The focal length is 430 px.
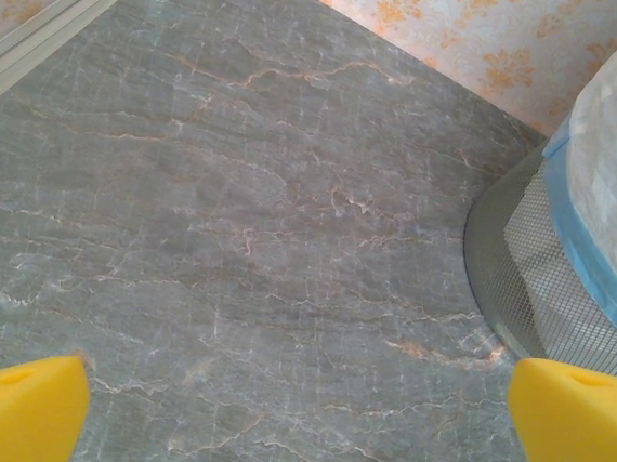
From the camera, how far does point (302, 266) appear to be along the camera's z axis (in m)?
0.338

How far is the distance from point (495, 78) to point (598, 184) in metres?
0.268

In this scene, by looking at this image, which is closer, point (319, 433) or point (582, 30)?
point (319, 433)

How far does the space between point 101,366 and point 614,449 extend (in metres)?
0.275

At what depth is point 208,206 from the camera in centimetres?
33.4

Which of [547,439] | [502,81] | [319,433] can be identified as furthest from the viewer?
[502,81]

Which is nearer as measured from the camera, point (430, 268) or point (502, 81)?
point (430, 268)

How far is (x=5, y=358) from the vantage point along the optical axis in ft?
0.834

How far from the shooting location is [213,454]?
0.882 ft

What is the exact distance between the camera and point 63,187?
0.305 metres

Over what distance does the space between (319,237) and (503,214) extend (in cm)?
15.3

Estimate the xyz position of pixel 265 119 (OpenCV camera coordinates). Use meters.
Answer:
(-0.039, -0.101, 0.383)

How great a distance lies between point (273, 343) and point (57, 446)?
22.8 centimetres

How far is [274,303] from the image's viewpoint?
319mm

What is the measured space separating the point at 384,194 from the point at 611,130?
0.593 ft

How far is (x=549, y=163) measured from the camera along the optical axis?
30.5 centimetres

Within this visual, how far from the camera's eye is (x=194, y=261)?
313 mm

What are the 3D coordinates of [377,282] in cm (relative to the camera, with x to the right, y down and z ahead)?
(5.6, 4.2, 35.2)

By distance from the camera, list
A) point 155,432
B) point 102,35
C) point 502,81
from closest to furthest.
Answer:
point 155,432, point 102,35, point 502,81

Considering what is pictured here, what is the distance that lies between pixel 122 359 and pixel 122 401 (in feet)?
0.084

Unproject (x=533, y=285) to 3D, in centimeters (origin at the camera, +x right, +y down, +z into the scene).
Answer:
(16.5, 4.0, 31.9)

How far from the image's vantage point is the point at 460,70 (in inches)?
18.98

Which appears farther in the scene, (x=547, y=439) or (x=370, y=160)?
(x=370, y=160)
